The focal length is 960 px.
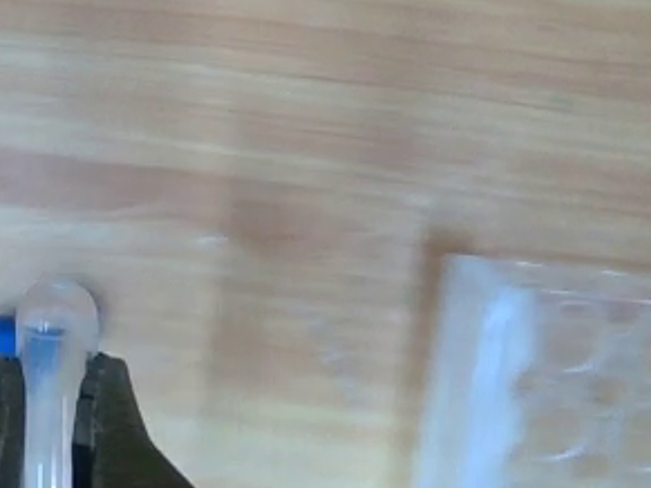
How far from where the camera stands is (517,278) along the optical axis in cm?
23.8

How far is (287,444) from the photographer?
0.242 m

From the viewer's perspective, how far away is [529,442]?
0.804ft

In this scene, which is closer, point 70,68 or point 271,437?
point 70,68

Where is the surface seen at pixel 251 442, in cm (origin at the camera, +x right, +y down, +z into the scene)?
(-1.9, 4.9, 24.1)

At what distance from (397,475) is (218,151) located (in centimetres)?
9.1

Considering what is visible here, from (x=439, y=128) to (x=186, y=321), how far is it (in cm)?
7.4

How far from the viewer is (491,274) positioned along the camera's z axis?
9.33 inches

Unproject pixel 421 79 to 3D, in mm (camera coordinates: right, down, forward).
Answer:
(20, -37, 229)

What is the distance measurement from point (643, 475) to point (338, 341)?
78 millimetres

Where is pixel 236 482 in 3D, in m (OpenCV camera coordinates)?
(-0.023, 0.060, 0.243)

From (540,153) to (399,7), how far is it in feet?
0.150

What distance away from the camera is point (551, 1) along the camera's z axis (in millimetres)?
228

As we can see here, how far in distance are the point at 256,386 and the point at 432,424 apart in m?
0.043

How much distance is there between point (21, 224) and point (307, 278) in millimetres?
71

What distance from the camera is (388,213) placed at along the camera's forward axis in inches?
9.20

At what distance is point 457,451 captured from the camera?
24.4cm

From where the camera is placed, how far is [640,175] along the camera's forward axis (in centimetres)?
23.6

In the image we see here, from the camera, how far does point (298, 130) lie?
22.8 cm
